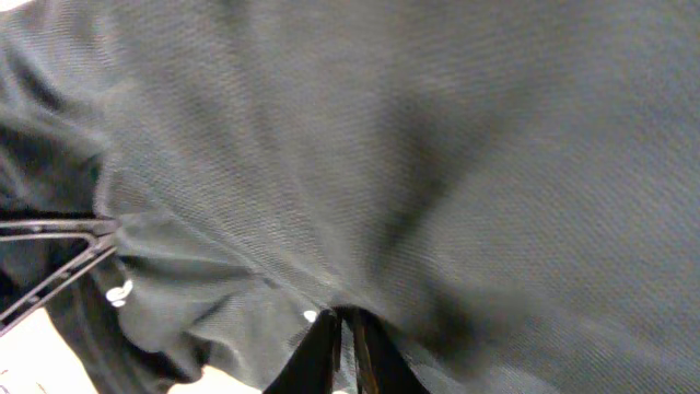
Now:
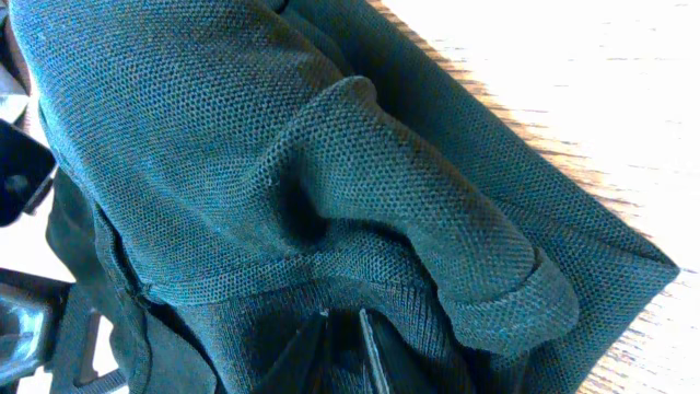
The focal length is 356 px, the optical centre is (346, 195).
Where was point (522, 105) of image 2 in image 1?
out of view
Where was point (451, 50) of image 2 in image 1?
out of view
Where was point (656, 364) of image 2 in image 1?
out of view
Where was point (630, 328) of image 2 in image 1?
out of view
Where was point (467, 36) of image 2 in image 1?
out of view
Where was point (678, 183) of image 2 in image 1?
out of view
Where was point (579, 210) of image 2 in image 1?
out of view
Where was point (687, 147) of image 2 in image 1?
out of view
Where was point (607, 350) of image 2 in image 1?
out of view
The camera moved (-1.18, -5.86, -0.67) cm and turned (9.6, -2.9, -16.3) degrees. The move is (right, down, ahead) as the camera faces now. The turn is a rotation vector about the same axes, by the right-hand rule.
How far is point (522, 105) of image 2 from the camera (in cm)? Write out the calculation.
Match in image 1: out of view, so can't triangulate
Depth ≈ 8.5 cm
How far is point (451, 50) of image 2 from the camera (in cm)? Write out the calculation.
Match in image 1: out of view, so can't triangulate
Depth ≈ 9.3 cm
